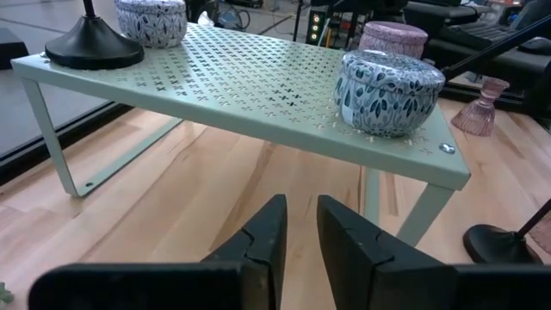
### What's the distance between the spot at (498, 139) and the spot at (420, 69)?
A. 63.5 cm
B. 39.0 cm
B

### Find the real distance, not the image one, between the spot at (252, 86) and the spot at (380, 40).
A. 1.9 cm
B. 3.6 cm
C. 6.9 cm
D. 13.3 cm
D

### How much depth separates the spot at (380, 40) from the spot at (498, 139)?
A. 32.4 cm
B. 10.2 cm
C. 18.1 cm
C

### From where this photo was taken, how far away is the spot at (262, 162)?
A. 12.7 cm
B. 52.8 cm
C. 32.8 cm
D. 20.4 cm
C

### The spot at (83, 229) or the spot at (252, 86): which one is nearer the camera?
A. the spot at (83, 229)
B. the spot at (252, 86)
B

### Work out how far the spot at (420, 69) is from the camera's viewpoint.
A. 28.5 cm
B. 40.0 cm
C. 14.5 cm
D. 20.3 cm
C

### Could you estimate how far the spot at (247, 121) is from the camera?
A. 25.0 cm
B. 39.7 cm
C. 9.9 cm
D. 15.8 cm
D

